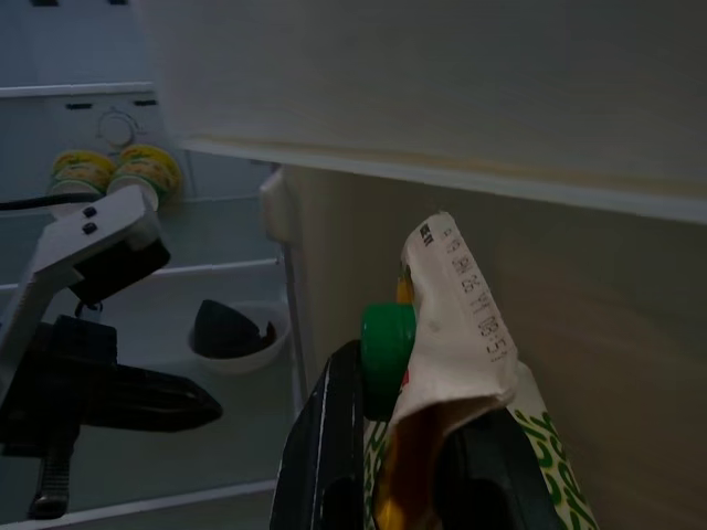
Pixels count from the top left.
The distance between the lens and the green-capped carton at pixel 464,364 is 7 centimeters.
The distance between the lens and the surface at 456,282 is 8 centimeters.
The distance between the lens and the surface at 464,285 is 8 centimeters.
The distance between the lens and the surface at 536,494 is 6 centimeters.
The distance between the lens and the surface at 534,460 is 7 centimeters.
